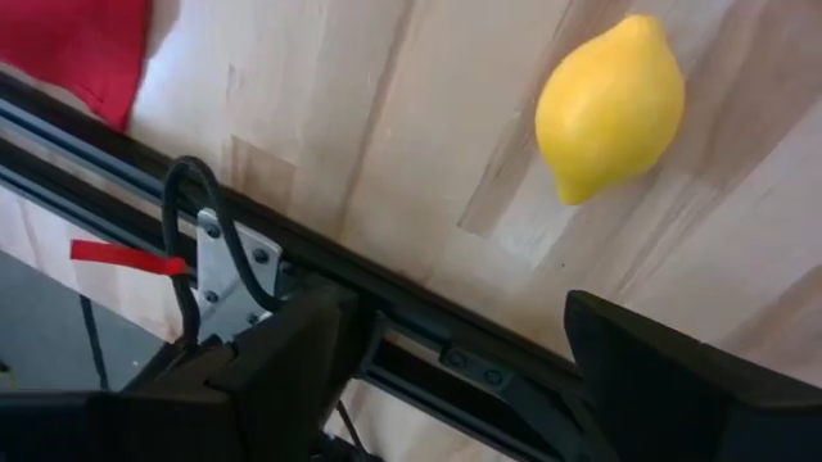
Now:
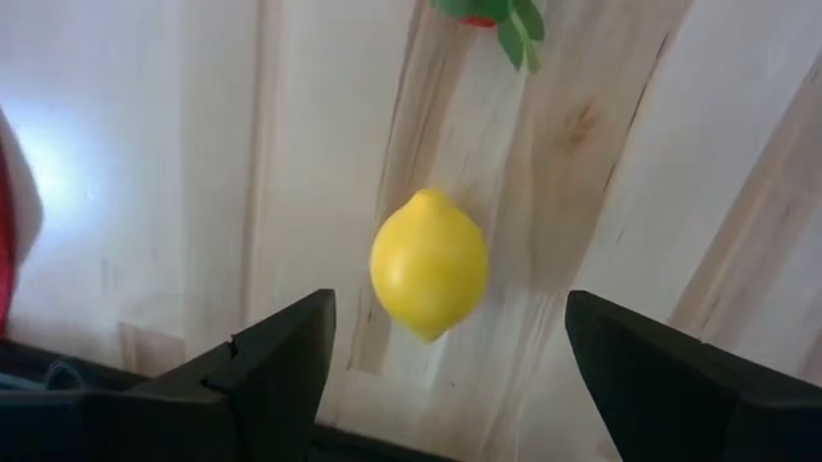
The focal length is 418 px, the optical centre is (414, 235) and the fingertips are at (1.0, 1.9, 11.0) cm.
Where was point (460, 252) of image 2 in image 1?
[659, 100]
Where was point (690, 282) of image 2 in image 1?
out of view
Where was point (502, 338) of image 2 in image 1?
[636, 225]
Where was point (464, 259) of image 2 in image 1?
[661, 111]
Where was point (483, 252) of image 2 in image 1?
[679, 109]
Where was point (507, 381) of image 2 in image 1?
[623, 274]
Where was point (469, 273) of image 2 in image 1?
[653, 130]
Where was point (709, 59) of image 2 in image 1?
out of view
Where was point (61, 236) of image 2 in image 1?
[193, 31]
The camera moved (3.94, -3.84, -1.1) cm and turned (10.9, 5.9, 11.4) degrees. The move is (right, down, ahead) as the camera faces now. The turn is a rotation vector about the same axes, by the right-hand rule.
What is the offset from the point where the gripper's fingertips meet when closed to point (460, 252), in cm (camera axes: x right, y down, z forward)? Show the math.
Same point in image 1: (659, 100)
Lens distortion: small
Without the rotation = (659, 100) rotated by (-10.9, -5.9, -11.4) degrees = (574, 151)
Disparity in x = 574 − 460 = 114 px
Pixels from centre = 574 − 414 = 160 px
Depth = (focal length × move right − pixels from centre × move ahead) ÷ disparity = (418 × 3.94 − 160 × (-1.1)) ÷ 114 = (1646.92 − (-176)) ÷ 114 = 1822.92 ÷ 114 = 16.0 cm
Right of the camera = (x − centre x) × depth ÷ focal length = (460 − 414) × 16.0 ÷ 418 = 1.8 cm
Down from the camera = (y − centre y) × depth ÷ focal length = (252 − 235) × 16.0 ÷ 418 = 0.7 cm
Offset = (right, down, depth) − fingertips = (1.8, 0.7, 16.0) − (1.0, 1.9, 11.0) = (0.8, -1.2, 5.0) cm
Between the fingers? no
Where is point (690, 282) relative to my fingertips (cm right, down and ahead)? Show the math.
Same point in image 1: out of view, so can't triangulate
Depth ≈ 19.5 cm
Right of the camera = (x − centre x) × depth ÷ focal length = (690 − 414) × 19.5 ÷ 418 = 12.9 cm
Down from the camera = (y − centre y) × depth ÷ focal length = (282 − 235) × 19.5 ÷ 418 = 2.2 cm
Offset = (right, down, depth) − fingertips = (12.9, 2.2, 19.5) − (1.0, 1.9, 11.0) = (11.9, 0.3, 8.5) cm
Between the fingers? no
